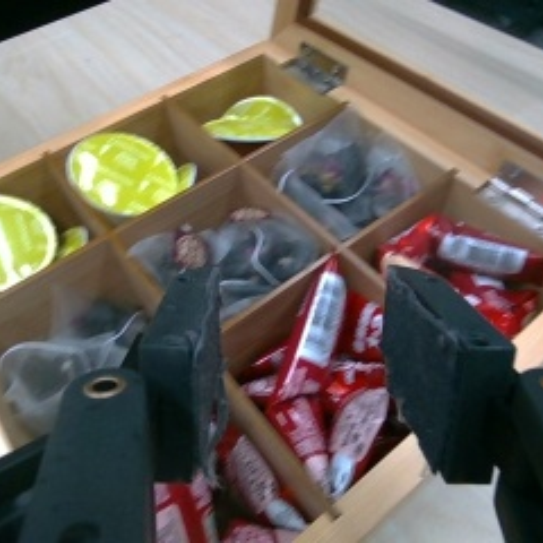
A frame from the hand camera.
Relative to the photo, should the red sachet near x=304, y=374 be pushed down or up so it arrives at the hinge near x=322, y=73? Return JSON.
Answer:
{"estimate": "up"}
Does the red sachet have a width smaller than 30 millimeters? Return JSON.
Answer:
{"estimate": true}
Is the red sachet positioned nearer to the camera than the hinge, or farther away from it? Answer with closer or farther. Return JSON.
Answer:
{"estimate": "closer"}
